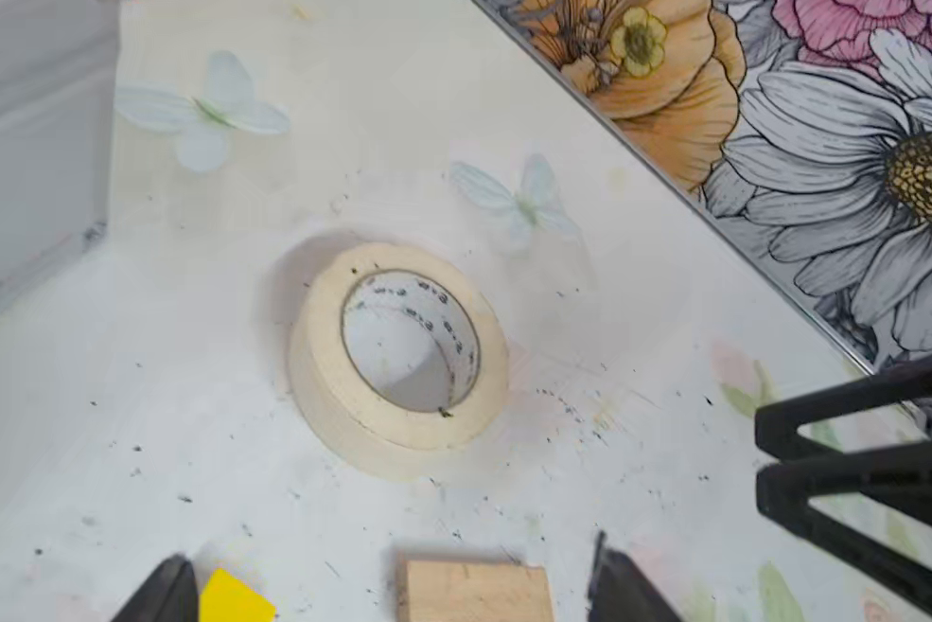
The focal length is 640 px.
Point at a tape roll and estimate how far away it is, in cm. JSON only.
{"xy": [396, 358], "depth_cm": 37.2}
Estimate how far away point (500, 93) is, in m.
0.58
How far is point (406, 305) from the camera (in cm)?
38.5
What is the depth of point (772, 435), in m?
0.25
